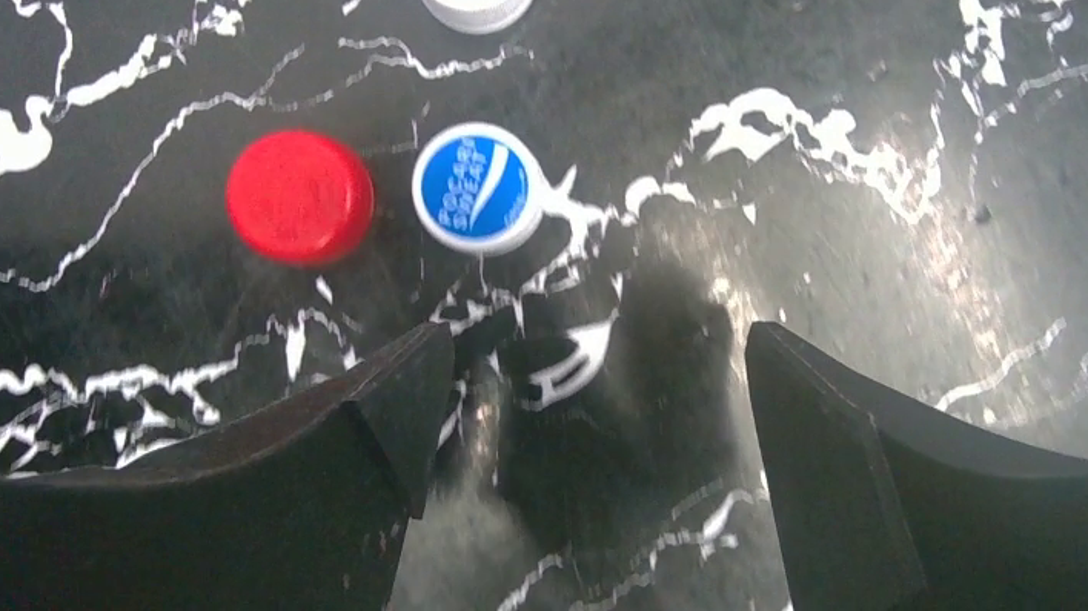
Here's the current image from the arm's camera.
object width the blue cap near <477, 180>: 1.1 inches.
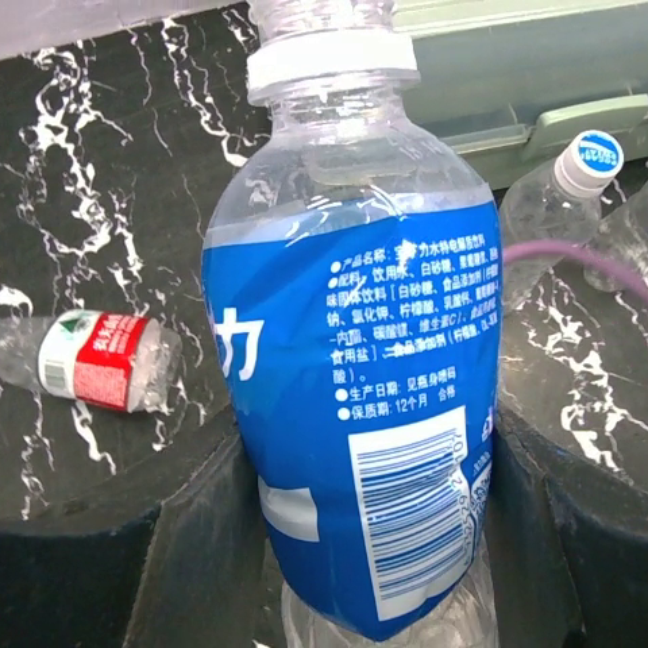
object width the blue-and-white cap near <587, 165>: 1.4 inches.
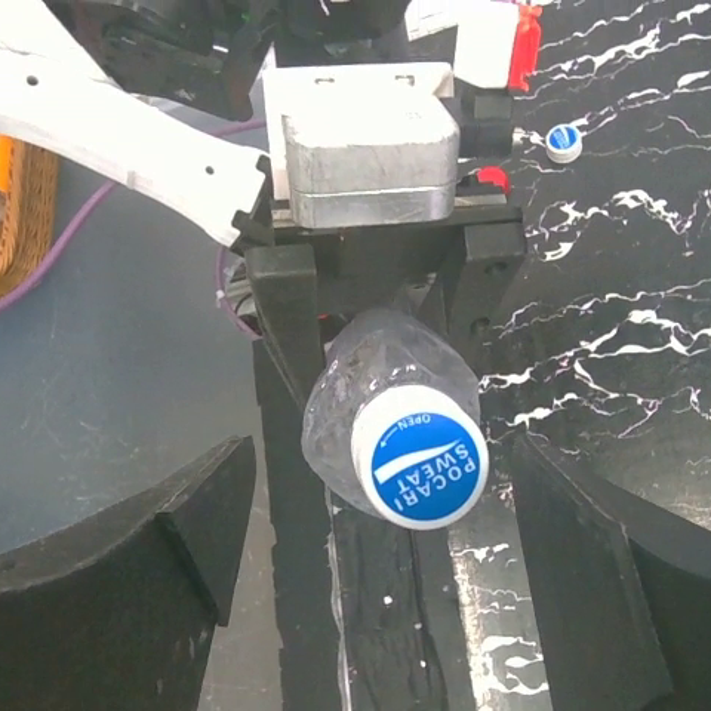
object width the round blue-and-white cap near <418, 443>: 1.3 inches.
